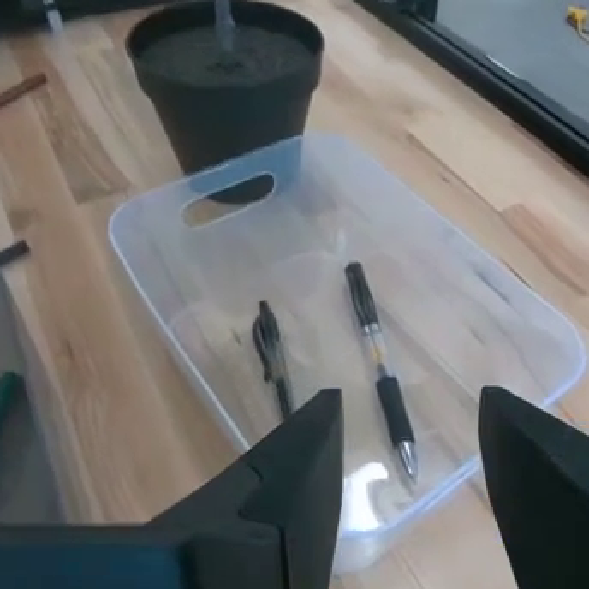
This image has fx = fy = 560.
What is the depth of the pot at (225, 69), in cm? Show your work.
True size ≈ 11.9 cm
Edges: (150, 101), (320, 38)
Apparent size = √((320 − 150)² + (101 − 38)²) = 181 px
Depth = focal length × true size ÷ apparent size = 560 × 11.9 ÷ 181 = 36.8 cm
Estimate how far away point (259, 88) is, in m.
0.31
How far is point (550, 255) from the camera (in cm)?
38.1
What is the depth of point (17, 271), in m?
0.34
